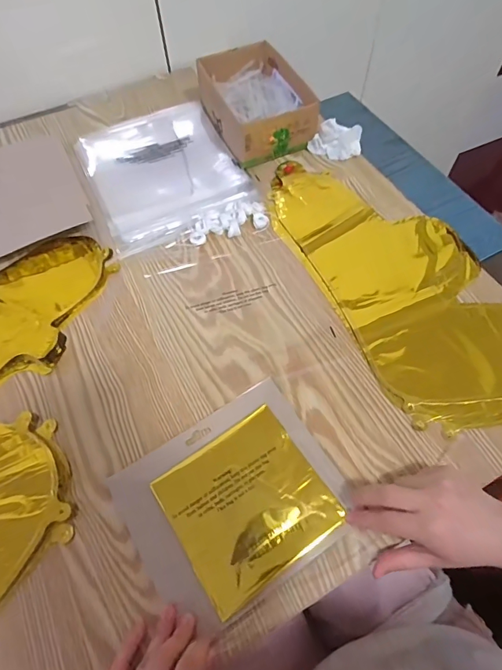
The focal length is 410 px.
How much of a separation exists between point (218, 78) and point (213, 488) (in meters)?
0.622

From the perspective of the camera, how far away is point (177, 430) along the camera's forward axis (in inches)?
16.72

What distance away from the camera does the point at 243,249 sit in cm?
54.0

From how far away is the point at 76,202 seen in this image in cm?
58.0

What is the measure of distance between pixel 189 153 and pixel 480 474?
1.871ft

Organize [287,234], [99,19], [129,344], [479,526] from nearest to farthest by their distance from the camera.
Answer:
[479,526] < [129,344] < [287,234] < [99,19]

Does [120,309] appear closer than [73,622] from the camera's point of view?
No

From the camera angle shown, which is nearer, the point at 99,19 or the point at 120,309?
the point at 120,309

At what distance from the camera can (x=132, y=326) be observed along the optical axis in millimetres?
487

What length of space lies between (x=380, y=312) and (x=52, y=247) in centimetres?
43.3

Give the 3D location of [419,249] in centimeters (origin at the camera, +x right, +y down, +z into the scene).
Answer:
(21.8, -11.1, 53.1)

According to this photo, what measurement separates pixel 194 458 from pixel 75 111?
63.1 cm

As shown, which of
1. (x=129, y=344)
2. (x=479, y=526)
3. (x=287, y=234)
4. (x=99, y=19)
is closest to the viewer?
(x=479, y=526)

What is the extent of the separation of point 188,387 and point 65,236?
286 mm

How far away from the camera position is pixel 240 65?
664 millimetres

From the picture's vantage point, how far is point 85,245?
0.535m

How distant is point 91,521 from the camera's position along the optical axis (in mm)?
383

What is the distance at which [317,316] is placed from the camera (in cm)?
48.7

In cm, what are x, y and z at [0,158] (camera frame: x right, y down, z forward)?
(-36.5, -25.7, 59.7)

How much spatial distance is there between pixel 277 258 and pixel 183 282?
0.125m

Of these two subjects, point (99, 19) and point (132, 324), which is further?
point (99, 19)

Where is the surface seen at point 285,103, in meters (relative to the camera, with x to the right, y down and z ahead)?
(0.054, -0.355, 0.630)

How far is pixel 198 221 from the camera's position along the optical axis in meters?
0.554
